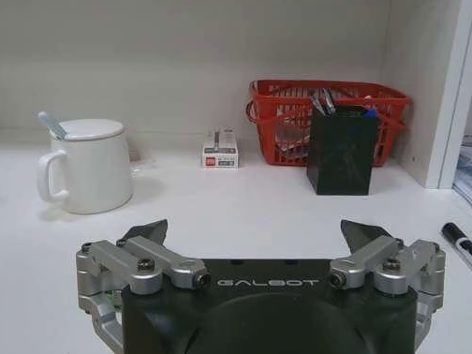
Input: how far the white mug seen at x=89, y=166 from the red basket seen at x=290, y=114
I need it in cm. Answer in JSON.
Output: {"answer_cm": 28.5}
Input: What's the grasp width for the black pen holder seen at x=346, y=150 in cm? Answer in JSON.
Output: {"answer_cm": 8.4}
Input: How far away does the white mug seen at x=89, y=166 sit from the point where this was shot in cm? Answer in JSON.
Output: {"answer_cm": 41.3}
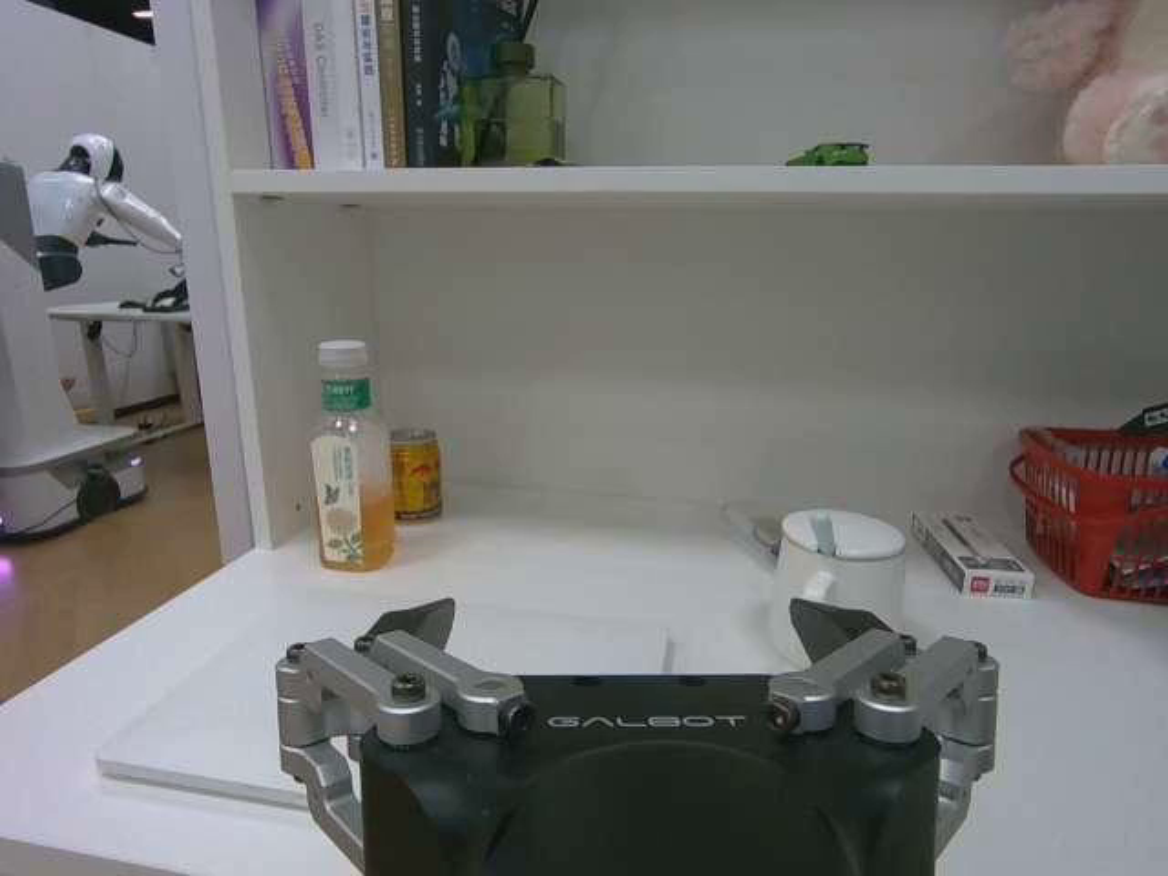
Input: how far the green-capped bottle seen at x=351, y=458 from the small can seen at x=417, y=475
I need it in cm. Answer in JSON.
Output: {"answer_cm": 13.0}
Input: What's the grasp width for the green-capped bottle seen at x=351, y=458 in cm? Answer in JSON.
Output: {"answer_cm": 6.8}
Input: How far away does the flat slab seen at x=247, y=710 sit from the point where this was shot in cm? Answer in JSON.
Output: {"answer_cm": 43.4}
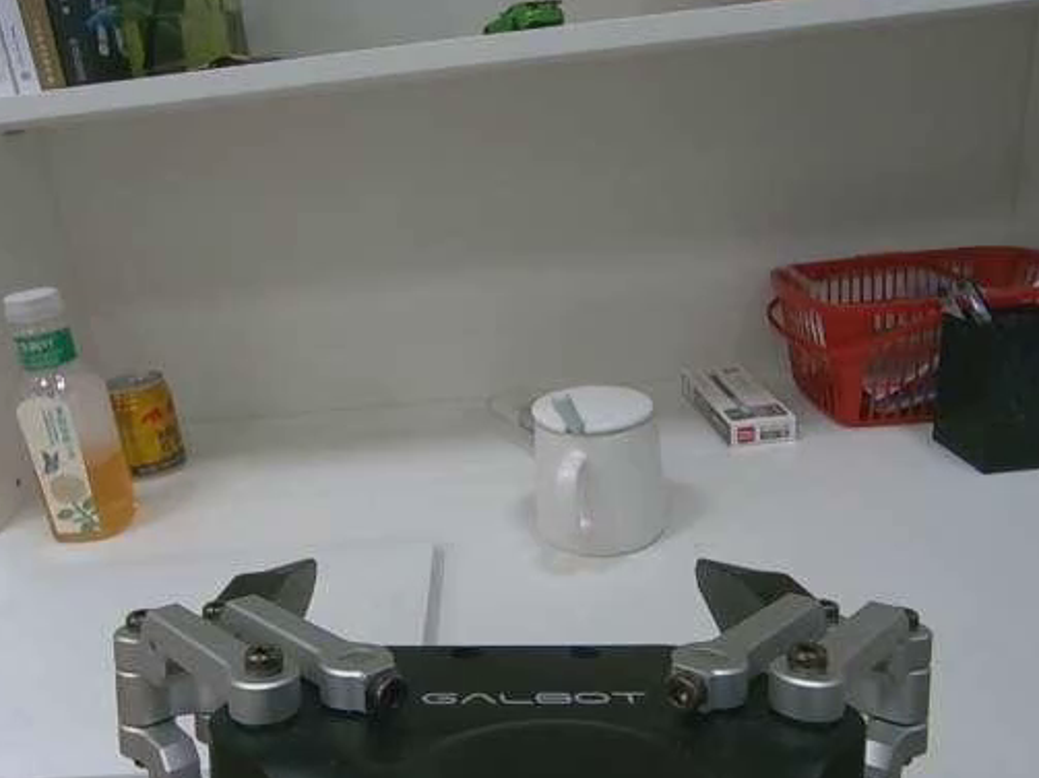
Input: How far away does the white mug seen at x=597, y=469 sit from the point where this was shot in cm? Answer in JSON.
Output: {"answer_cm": 53.5}
